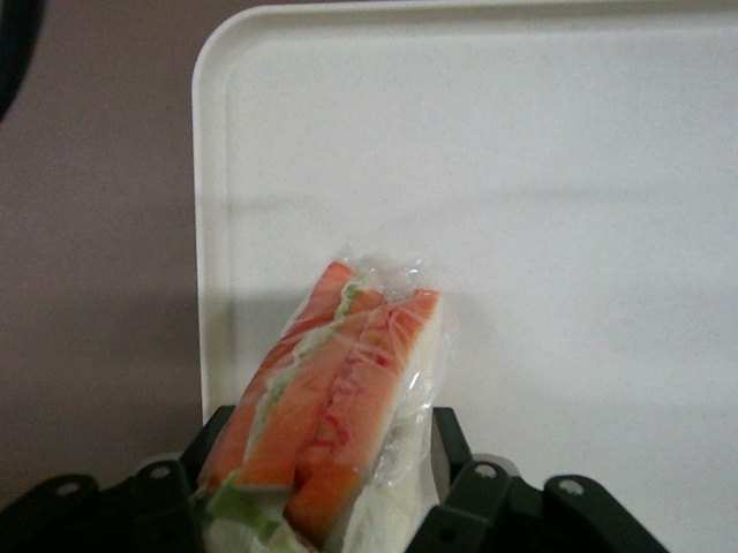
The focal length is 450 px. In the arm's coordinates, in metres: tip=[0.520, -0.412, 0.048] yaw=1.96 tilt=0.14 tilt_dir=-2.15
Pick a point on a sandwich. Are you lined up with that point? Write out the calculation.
Sandwich: at (329, 398)
Going straight down, the gripper lands at: (339, 425)
Error right in the image ~ 0.001 m
Error up in the image ~ 0.019 m
Image right, in the arm's axes = (cos(yaw), sin(yaw)) = (cos(1.96), sin(1.96)) = (-0.379, 0.925)
Image up, in the arm's axes = (-sin(yaw), cos(yaw)) = (-0.925, -0.379)
Move = error right * image right + error up * image up = 0.001 * (-0.379, 0.925) + 0.019 * (-0.925, -0.379) = (-0.018, -0.006) m
Goal = tip + move = (0.520, -0.412) + (-0.018, -0.006) = (0.502, -0.418) m
Length of the move = sqrt((-0.018)**2 + (-0.006)**2) = 0.019 m
Lined up (within 0.02 m)? 0.019 < 0.02, so yes
